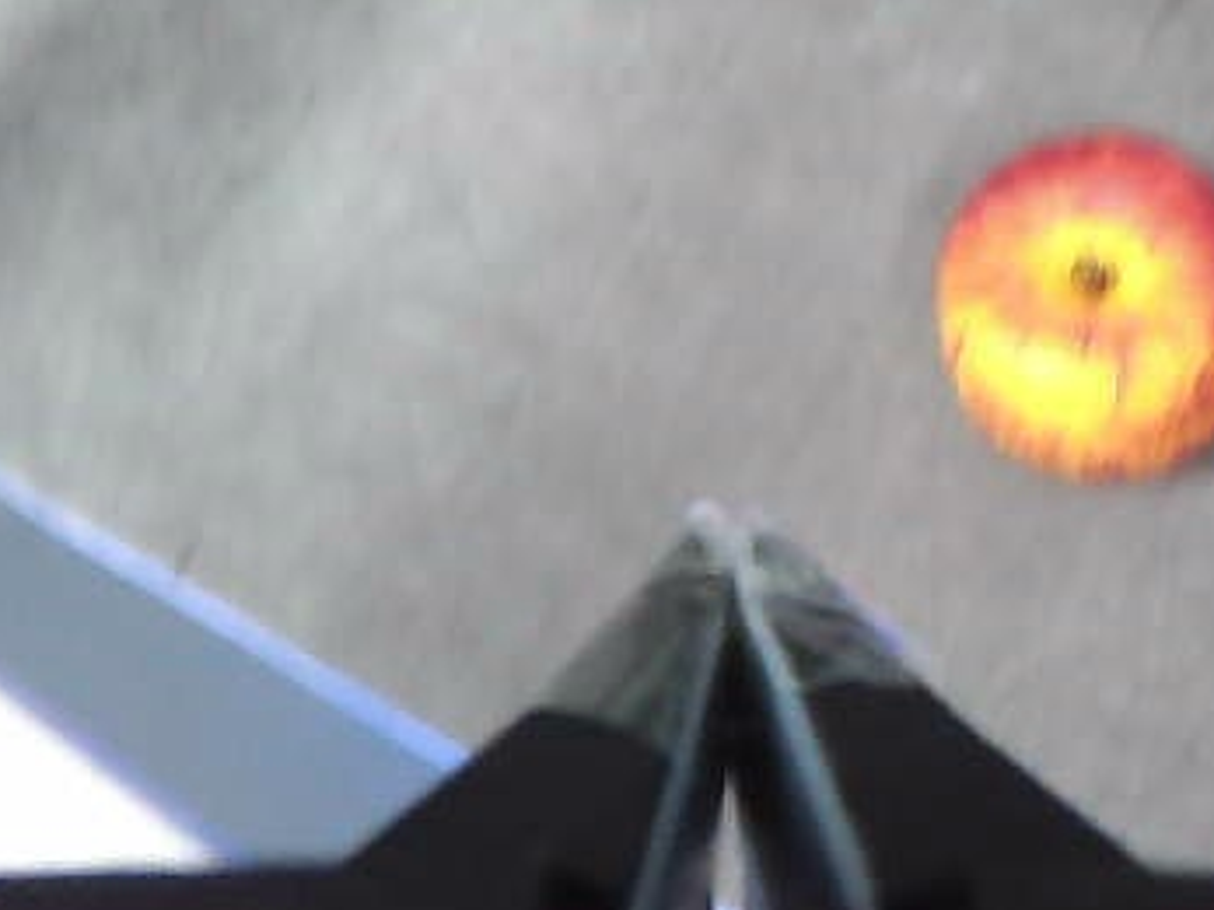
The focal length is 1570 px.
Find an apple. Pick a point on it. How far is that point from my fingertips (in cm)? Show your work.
Where the fingertips would meet: pixel (733, 561), depth ≈ 13.4 cm
Apple: pixel (1107, 313), depth ≈ 31.6 cm
Forward = object depth - fingertip depth = 31.6 - 13.4 = 18.2 cm
Right of the fingertips ≈ 7.5 cm
Down from the fingertips ≈ -1.5 cm
Straight-line distance = √(forward² + right² + down²) = √(18.2² + 7.5² + (-1.5)²) = 19.7 cm
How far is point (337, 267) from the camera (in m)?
0.482
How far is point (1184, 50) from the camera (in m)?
0.409
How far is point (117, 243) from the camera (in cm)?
52.3
